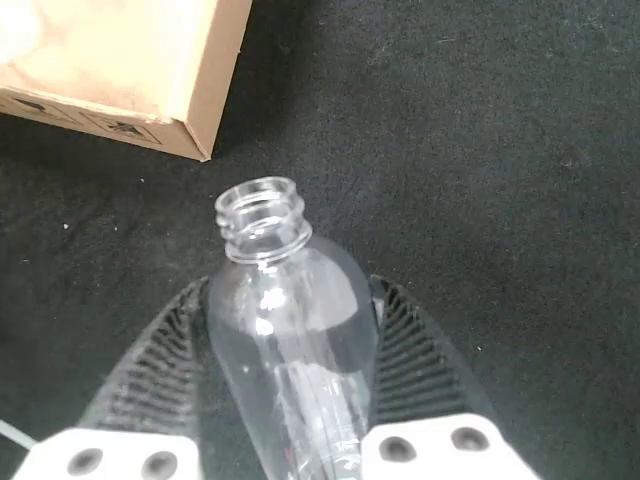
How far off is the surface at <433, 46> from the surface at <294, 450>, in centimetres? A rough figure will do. 17 centimetres
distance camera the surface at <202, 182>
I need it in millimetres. 193 millimetres
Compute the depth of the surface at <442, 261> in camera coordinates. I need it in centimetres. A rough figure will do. 19 centimetres
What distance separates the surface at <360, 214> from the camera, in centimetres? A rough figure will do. 19 centimetres
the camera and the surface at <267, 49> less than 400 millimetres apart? Yes
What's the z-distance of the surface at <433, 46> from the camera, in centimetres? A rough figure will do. 20 centimetres
